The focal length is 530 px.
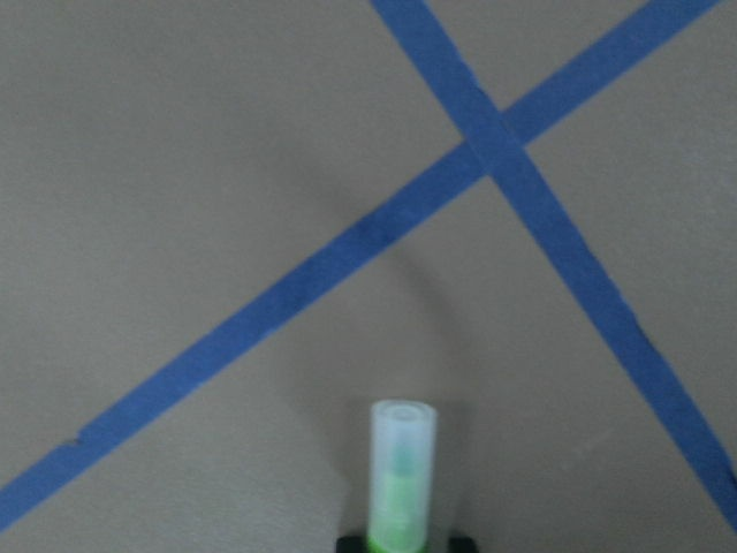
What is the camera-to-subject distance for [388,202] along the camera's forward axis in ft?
0.44

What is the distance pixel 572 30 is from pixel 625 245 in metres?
0.06

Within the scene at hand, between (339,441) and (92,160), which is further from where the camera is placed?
(339,441)

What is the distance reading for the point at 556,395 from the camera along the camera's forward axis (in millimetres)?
149

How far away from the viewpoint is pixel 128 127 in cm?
12.7

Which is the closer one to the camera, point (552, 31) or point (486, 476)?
point (552, 31)

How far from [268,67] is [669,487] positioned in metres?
0.16

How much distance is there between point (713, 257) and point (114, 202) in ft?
0.51

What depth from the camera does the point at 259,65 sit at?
0.13m

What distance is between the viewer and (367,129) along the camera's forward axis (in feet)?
0.43

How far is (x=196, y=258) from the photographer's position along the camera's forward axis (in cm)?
13.5

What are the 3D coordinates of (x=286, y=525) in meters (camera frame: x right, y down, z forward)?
(-0.024, 0.071, 0.153)

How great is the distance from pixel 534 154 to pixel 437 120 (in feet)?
0.09

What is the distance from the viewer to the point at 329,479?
15.1 centimetres

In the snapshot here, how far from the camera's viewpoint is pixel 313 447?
14.9cm

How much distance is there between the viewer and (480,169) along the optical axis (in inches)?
5.32

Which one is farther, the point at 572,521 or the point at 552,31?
the point at 572,521

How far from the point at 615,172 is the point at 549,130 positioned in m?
0.02

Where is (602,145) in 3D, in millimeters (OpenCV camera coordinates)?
(59, -34, 135)

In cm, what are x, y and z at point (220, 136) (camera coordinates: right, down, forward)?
(-3.6, -3.4, 12.9)

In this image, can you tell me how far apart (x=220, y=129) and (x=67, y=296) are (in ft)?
0.19
